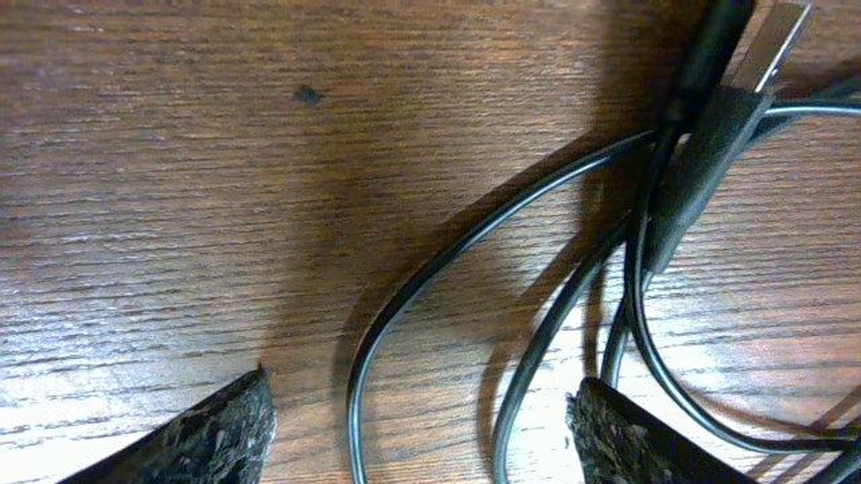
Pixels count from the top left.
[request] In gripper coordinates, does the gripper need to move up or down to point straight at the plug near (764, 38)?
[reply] You'd move up.
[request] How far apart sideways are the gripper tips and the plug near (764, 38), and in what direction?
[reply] Around 55 mm right.
